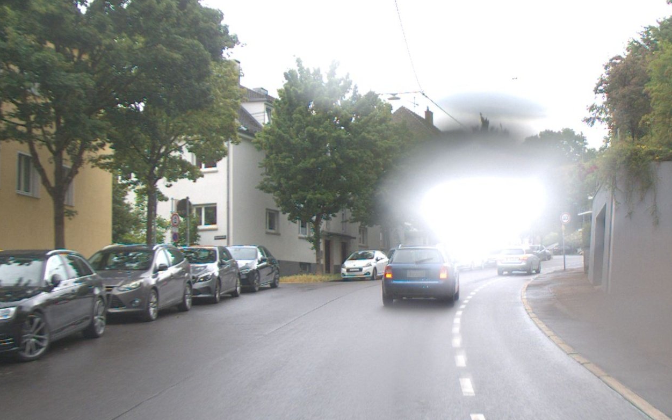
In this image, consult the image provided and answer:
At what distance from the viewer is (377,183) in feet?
170

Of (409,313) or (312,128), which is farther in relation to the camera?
(312,128)

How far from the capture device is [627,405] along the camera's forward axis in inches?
306

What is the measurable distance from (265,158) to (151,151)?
15087 mm

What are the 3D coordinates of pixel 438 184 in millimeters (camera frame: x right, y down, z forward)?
(7130, -1672, 59943)

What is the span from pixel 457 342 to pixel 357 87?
1256 inches

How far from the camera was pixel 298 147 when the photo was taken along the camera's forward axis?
4211 centimetres

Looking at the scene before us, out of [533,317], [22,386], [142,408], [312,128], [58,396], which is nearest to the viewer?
[142,408]

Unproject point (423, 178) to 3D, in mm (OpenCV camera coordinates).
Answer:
(5176, -1813, 51449)

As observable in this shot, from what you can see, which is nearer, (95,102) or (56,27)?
(56,27)

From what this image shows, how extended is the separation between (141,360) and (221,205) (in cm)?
3299

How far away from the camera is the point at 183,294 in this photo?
64.5 feet

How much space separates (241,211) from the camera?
4450 cm

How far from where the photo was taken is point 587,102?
2909 cm

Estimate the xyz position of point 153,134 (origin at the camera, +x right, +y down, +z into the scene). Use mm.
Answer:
(-4818, -1904, 23405)

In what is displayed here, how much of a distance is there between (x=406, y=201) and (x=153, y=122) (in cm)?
3400

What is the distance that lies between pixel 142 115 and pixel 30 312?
12.5m

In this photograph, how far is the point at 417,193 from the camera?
184 ft

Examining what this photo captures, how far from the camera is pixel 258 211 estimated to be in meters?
46.0

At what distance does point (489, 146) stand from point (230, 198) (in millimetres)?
35447

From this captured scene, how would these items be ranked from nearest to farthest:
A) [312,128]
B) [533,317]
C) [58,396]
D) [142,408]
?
[142,408]
[58,396]
[533,317]
[312,128]

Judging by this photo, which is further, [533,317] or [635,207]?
[635,207]

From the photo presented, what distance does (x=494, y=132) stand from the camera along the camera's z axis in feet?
247
